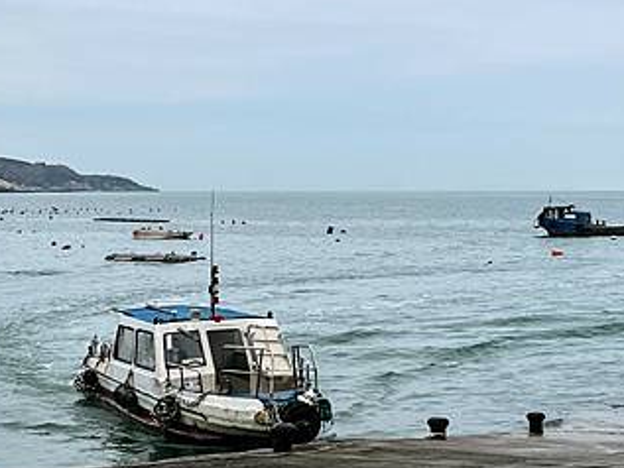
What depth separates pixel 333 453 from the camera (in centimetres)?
2091

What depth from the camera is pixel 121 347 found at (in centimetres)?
3254

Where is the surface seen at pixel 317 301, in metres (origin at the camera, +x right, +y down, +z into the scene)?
(0.30, 3.36, 65.94)

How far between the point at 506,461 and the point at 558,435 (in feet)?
22.3

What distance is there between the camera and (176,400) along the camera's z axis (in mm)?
28043

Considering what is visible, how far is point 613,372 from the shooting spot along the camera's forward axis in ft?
132

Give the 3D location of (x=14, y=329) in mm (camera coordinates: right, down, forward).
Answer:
(-11865, 3821, 53913)

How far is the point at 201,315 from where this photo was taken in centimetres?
3048

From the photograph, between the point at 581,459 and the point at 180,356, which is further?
the point at 180,356

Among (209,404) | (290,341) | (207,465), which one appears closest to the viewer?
(207,465)

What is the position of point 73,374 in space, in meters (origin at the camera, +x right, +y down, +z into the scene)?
(-7.06, 4.18, 39.95)

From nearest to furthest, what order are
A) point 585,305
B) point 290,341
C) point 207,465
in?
point 207,465, point 290,341, point 585,305

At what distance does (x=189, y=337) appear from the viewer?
29.7 m

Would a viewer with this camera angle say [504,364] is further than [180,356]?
Yes

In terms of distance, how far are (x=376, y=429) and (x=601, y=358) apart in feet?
47.8

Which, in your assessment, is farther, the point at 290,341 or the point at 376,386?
the point at 290,341

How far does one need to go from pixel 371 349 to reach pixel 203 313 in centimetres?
1688

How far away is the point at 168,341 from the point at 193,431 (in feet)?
9.60

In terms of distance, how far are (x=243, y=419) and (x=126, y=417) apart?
16.9ft

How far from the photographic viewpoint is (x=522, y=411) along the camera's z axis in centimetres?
3372

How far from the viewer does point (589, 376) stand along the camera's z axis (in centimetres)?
3958

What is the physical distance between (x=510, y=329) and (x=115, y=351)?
2369 centimetres

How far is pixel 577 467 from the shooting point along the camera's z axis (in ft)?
62.3
